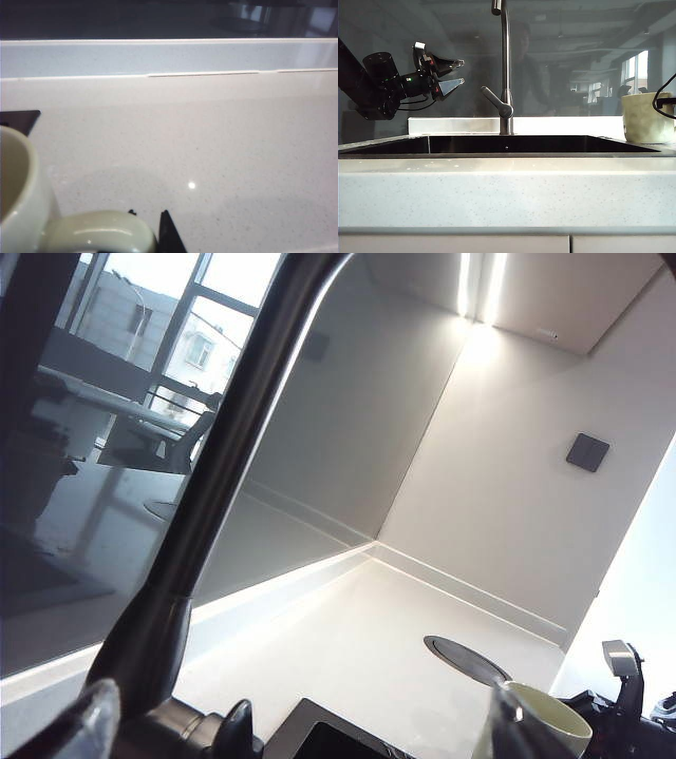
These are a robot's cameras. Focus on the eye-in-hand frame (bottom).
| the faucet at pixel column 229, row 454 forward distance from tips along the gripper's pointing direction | 13.7 cm |
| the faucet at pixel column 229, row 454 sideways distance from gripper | 4.6 cm left |
